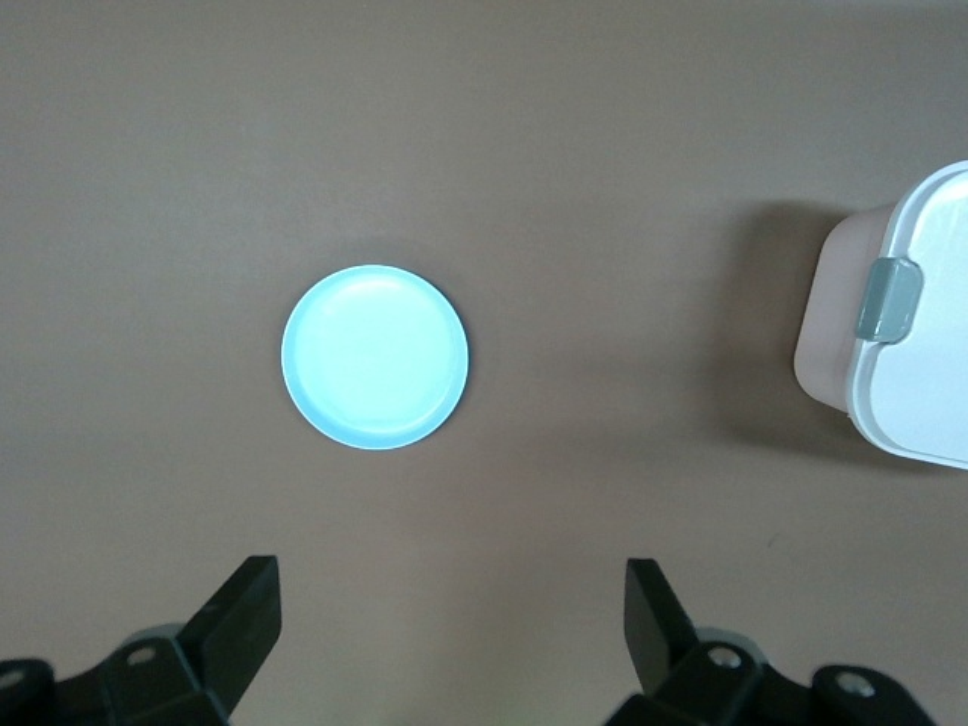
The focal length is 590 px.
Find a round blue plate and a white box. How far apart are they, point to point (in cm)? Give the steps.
Round blue plate: at (375, 357), depth ≈ 59.9 cm
White box: at (926, 356), depth ≈ 46.0 cm
Difference across the image ≈ 46.2 cm
Depth difference = 59.9 - 46.0 = 13.9 cm
Distance = sqrt(difference across the image^2 + depth difference^2) = sqrt(46.2^2 + 13.9^2) = 48.2 cm
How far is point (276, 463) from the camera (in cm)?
61.4
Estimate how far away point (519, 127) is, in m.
0.574
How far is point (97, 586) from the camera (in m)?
0.626
